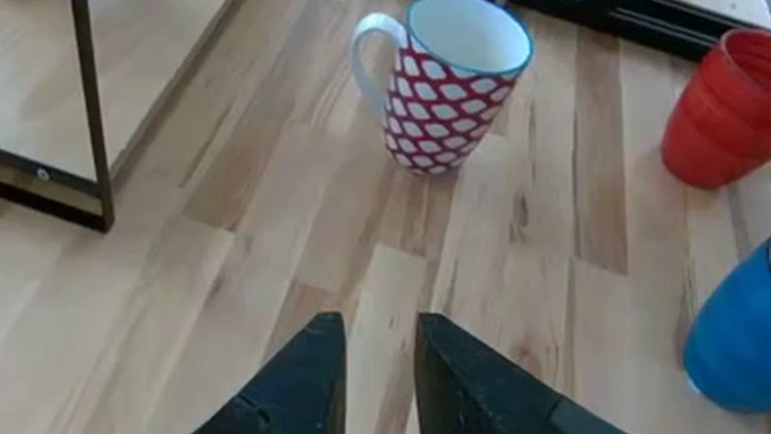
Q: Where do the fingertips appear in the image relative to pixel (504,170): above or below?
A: below
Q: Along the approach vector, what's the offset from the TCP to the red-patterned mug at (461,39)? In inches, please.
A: ~14.6 in
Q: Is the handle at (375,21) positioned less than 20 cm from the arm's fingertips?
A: no
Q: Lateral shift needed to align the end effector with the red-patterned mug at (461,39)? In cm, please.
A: 7.9 cm right
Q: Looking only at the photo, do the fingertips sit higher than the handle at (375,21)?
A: no
